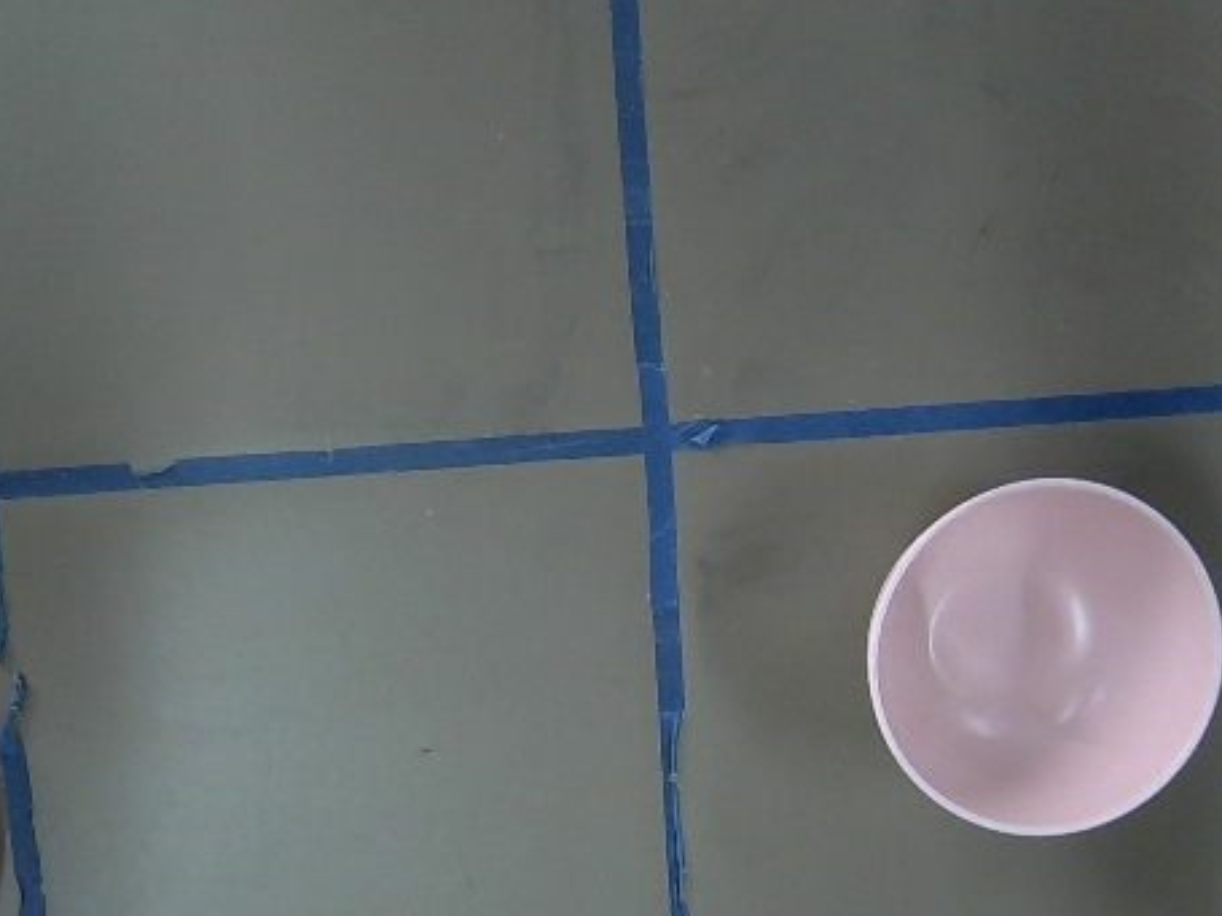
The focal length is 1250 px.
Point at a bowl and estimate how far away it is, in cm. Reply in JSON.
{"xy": [1048, 629], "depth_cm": 46.0}
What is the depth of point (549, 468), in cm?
45.1
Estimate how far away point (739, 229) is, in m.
0.44
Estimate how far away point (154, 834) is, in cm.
46.2
